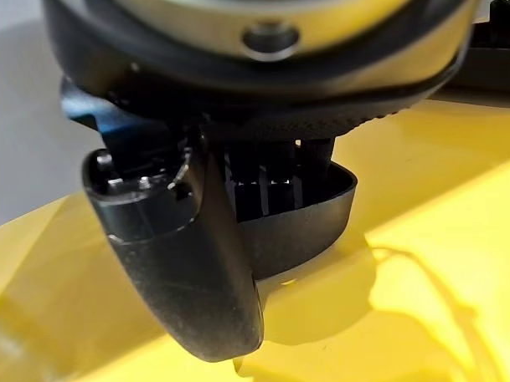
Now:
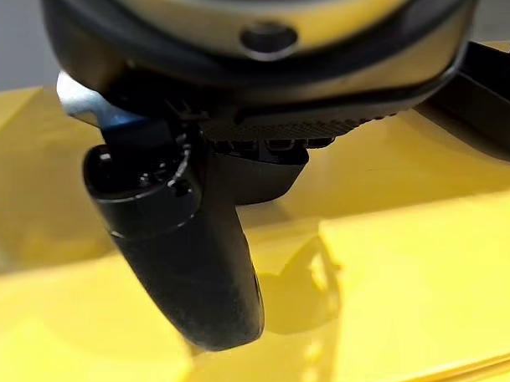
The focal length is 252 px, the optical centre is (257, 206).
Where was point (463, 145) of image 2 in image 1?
[494, 108]
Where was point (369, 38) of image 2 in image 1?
on the gripper
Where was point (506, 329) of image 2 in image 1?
out of view
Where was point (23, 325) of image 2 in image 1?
out of view
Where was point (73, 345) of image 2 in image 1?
out of view
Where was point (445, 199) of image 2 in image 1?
out of view
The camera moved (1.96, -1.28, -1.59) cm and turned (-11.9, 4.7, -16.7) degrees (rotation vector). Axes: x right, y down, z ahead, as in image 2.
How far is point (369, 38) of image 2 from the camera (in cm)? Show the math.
In image 1: it moves with the camera, so can't triangulate
Depth by eye: about 4.8 cm
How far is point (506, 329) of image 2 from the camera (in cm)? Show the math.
In image 1: out of view, so can't triangulate
Depth by eye: about 12.6 cm
